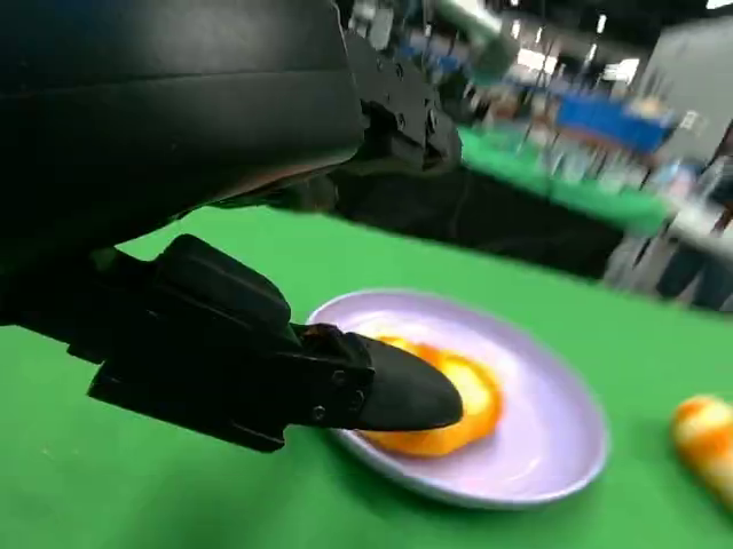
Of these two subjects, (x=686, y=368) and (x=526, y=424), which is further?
(x=686, y=368)

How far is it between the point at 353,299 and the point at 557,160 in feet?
2.591

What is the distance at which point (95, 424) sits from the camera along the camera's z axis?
212 mm

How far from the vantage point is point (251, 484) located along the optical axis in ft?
0.670

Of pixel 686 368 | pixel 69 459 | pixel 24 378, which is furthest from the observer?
pixel 686 368

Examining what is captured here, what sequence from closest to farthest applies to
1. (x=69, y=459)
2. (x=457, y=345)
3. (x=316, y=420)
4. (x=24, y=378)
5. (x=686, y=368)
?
(x=316, y=420) < (x=69, y=459) < (x=24, y=378) < (x=457, y=345) < (x=686, y=368)

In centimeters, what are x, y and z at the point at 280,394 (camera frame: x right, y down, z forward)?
(-2.2, 2.8, 10.7)

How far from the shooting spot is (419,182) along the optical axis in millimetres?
981

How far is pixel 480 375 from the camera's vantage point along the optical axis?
0.257 metres

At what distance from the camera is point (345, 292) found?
412 millimetres

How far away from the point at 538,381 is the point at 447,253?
28.3 cm

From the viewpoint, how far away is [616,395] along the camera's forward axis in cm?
36.0

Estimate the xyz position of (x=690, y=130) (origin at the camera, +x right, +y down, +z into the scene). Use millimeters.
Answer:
(834, -384, 1173)

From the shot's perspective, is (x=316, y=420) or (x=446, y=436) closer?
(x=316, y=420)

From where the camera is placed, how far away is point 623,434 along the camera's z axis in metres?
0.312

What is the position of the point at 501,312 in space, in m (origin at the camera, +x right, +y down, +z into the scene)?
(0.129, 0.037, 0.455)

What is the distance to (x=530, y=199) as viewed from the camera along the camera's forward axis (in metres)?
0.950

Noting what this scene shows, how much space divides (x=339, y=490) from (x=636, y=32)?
6260 mm

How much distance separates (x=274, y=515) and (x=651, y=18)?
6354 mm

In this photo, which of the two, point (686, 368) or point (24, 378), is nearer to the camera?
point (24, 378)

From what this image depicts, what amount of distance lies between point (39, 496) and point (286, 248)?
0.322 meters

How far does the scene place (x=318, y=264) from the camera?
0.454 meters

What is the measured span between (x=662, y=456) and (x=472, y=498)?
178mm
